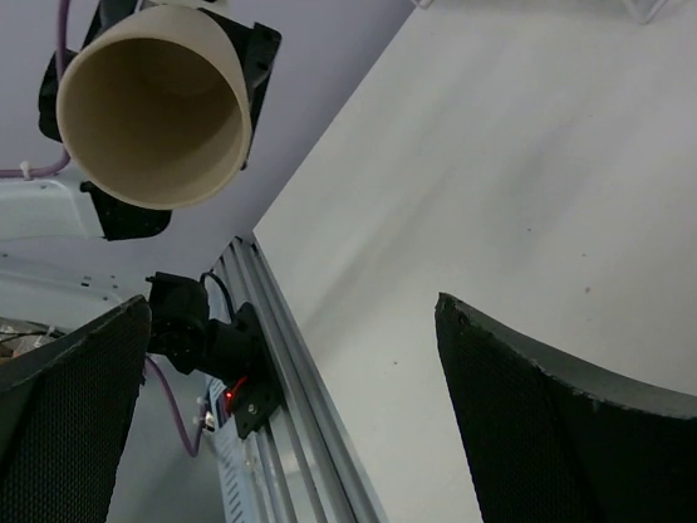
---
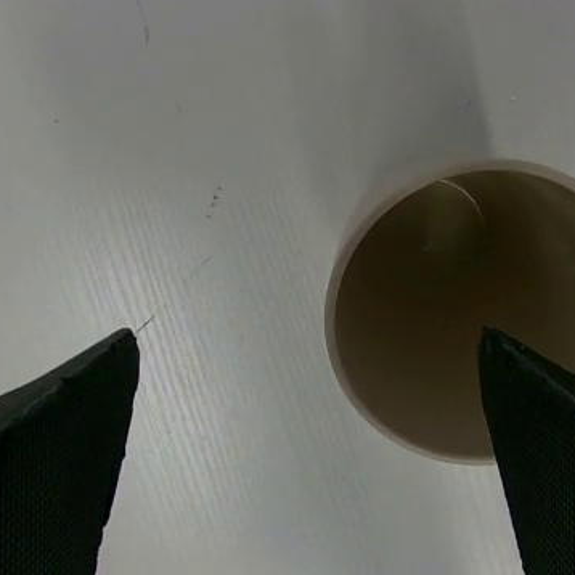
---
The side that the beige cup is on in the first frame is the left.
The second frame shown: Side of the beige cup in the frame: right.
